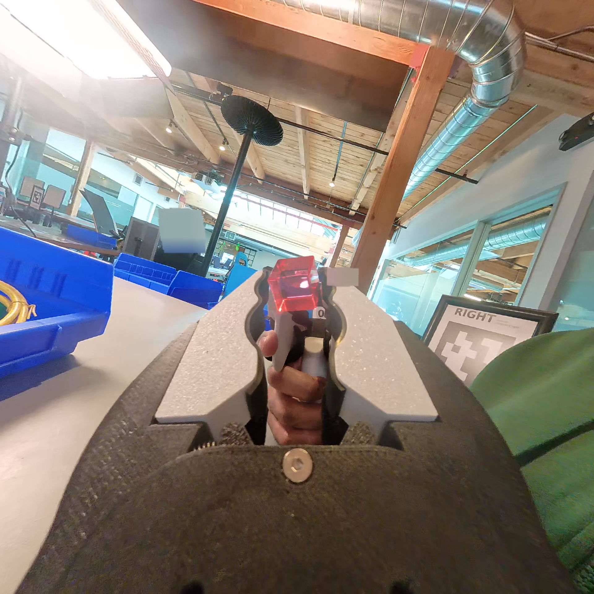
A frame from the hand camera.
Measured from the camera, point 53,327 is 0.7 feet away.
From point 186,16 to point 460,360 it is 10.1 feet.
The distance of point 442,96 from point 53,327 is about 12.2 feet.
